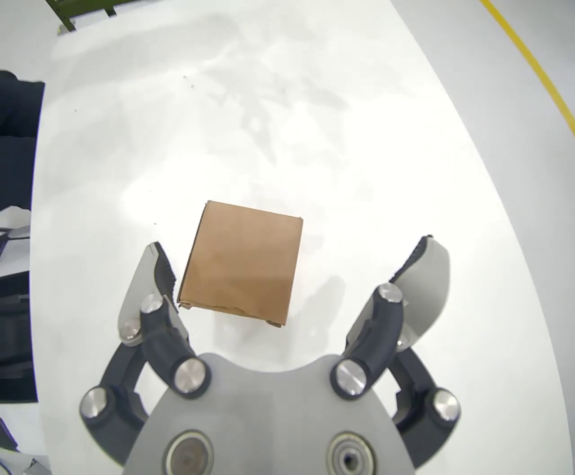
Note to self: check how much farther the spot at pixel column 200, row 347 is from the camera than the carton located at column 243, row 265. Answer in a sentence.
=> The distance from the camera to the spot at pixel column 200, row 347 minus the distance to the carton located at column 243, row 265 comes out to 65 mm.
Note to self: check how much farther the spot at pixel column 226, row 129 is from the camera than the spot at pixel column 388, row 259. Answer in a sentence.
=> The distance from the camera to the spot at pixel column 226, row 129 minus the distance to the spot at pixel column 388, row 259 comes out to 45 mm.
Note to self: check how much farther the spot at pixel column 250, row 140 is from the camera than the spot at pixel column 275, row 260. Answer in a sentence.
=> The distance from the camera to the spot at pixel column 250, row 140 minus the distance to the spot at pixel column 275, row 260 comes out to 113 mm.
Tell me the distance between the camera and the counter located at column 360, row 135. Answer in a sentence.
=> The range from the camera to the counter located at column 360, row 135 is 263 mm.
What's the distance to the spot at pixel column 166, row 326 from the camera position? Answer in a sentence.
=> The estimated depth of the spot at pixel column 166, row 326 from the camera is 74 mm.
